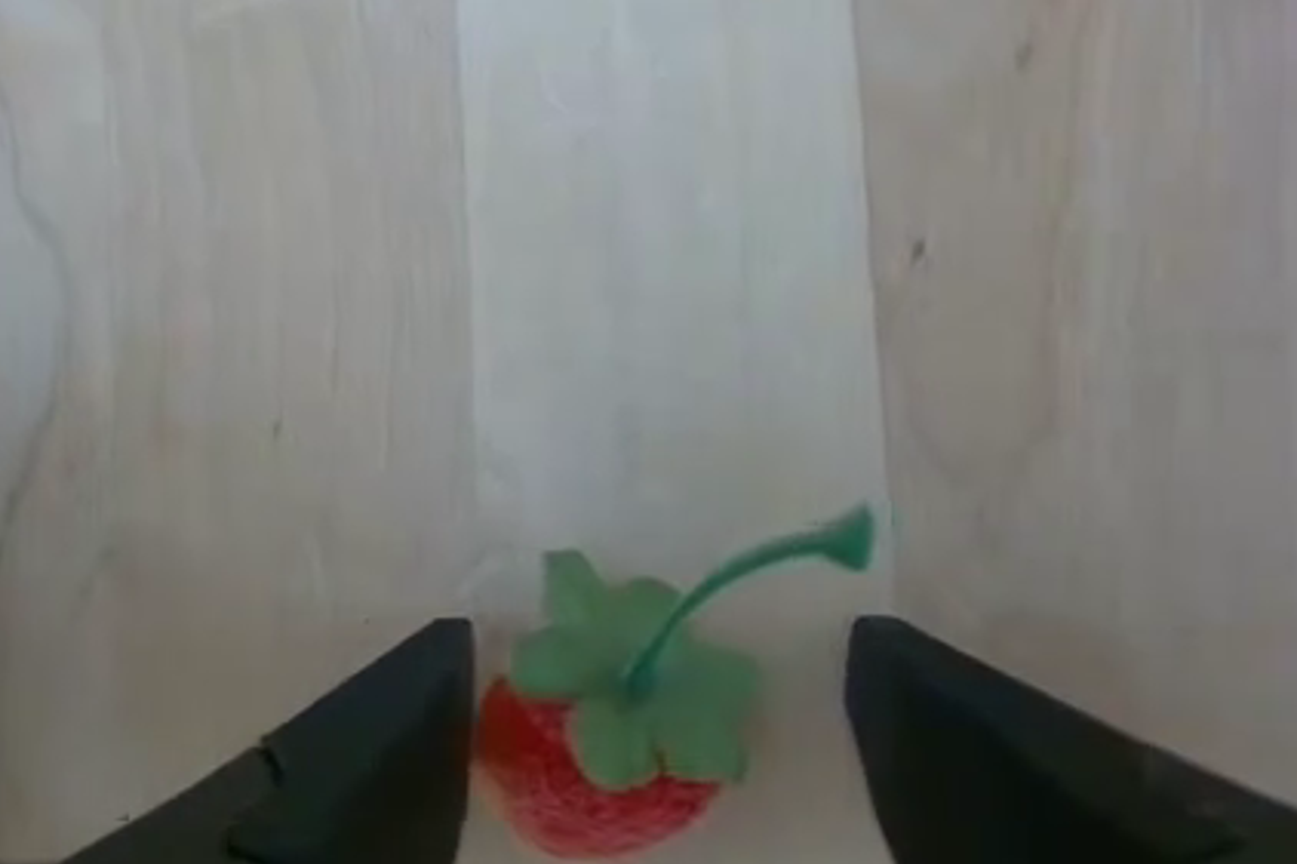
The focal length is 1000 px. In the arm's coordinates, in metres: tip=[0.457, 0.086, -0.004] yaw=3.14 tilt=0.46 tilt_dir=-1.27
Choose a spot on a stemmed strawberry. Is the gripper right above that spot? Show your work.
Stemmed strawberry: at (622, 702)
Going straight down, the gripper lands at: (672, 671)
Error right in the picture ≈ -0.005 m
Error up in the picture ≈ -0.003 m
Picture right, in the arm's axes = (cos(yaw), sin(yaw)) = (cos(3.14), sin(3.14)) = (-1.000, 0.002)
Picture up, in the arm's axes = (-sin(yaw), cos(yaw)) = (-0.002, -1.000)
Move = error right * picture right + error up * picture up = -0.005 * (-1.000, 0.002) + (-0.003) * (-0.002, -1.000) = (0.005, 0.003) m
Target = tip + move = (0.457, 0.086) + (0.005, 0.003) = (0.462, 0.089) m
Distance to move = sqrt(0.005^2 + 0.003^2) = 0.006 m
Lined up (within 0.02 m)? 0.006 < 0.02, so yes
